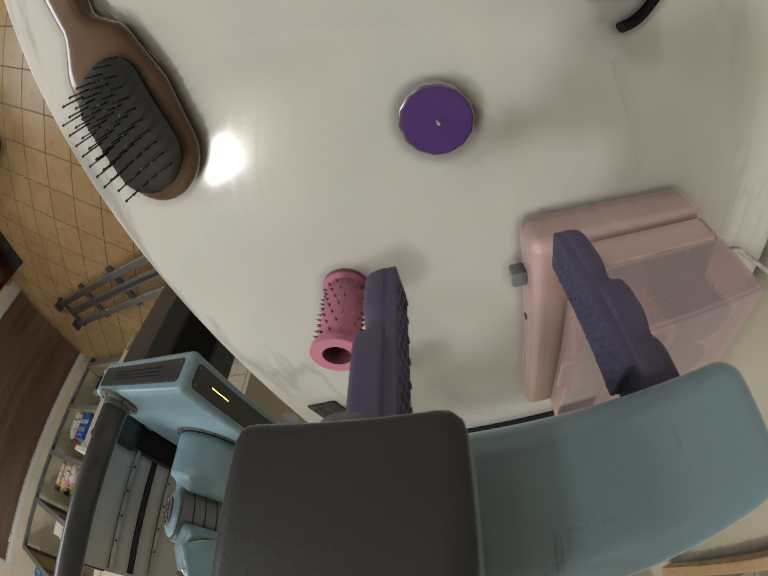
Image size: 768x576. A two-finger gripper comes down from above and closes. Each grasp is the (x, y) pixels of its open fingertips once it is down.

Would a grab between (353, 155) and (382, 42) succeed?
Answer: No

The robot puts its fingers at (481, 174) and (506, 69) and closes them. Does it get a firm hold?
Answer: No

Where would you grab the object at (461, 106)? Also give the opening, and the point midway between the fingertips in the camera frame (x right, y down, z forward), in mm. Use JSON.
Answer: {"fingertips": [[382, 139], [485, 92]], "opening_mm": 59, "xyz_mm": [25, -88, 153]}

